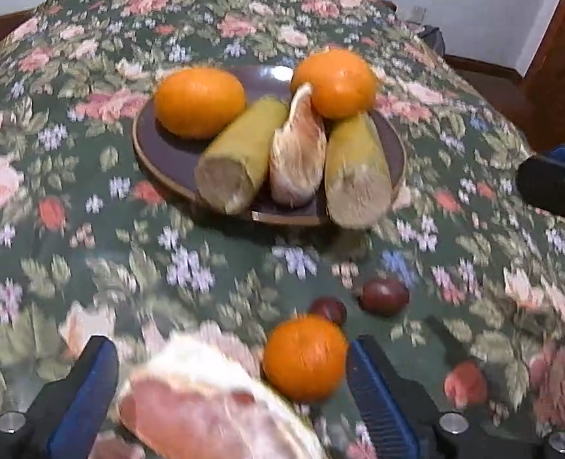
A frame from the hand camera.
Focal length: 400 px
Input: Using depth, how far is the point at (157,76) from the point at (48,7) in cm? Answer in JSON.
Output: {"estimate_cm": 35.1}
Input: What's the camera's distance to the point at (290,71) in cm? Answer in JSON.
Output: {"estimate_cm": 33.8}
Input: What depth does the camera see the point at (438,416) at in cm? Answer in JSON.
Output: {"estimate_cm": 7.6}
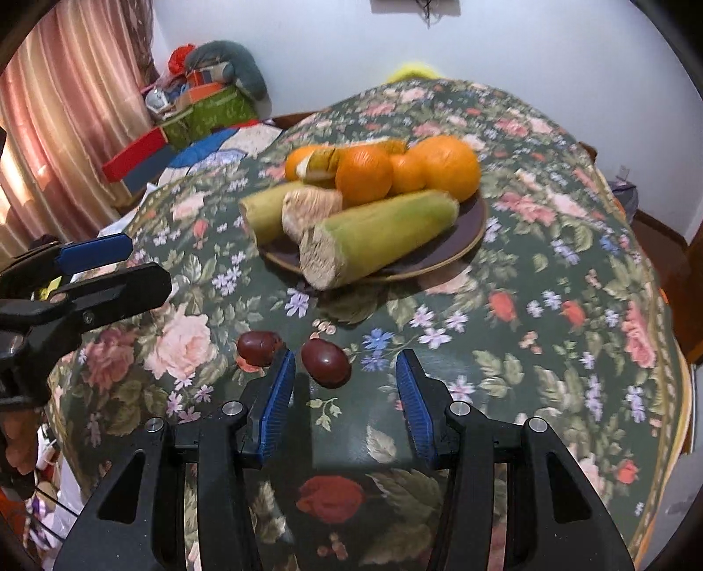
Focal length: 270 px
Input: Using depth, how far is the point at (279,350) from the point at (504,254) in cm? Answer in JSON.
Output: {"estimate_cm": 15.6}
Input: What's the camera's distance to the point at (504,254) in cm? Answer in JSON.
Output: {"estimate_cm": 16.3}
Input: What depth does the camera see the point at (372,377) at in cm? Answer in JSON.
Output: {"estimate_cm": 13.1}
